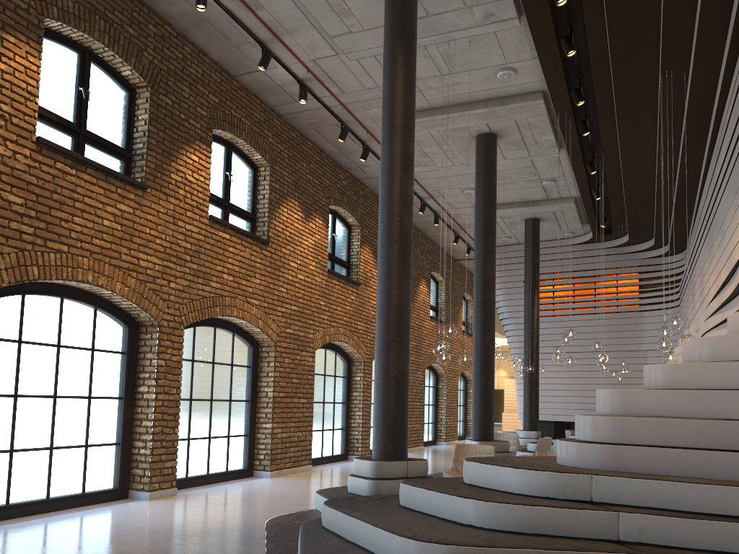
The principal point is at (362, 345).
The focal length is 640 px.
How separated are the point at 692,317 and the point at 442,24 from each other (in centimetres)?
763

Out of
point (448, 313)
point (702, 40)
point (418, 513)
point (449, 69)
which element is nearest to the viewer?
point (418, 513)

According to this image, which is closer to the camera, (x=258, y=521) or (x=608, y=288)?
(x=258, y=521)

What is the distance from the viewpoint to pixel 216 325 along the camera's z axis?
973cm

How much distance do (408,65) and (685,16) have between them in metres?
3.07

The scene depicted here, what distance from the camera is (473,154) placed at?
12.0m

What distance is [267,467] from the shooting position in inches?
415

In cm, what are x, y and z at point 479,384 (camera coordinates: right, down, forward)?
(197, 66, 1067)

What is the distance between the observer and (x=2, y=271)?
20.0ft

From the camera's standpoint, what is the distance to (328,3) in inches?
298

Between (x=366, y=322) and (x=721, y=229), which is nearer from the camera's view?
(x=721, y=229)

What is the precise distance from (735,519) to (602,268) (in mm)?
15586

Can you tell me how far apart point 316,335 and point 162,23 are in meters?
5.78

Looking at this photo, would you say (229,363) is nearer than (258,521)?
No

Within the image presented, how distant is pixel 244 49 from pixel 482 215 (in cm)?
464

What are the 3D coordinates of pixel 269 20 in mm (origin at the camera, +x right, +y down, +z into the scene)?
(-1189, -4180, 8174)

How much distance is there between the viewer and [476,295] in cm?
1086

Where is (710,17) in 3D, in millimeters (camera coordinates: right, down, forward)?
(3644, -3434, 6655)

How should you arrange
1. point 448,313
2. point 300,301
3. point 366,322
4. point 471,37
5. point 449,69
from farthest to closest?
point 448,313
point 366,322
point 300,301
point 449,69
point 471,37

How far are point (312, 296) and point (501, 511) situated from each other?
853 cm

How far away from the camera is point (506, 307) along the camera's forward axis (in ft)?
63.5

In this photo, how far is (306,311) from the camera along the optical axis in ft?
38.4

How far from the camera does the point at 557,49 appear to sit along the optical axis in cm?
829
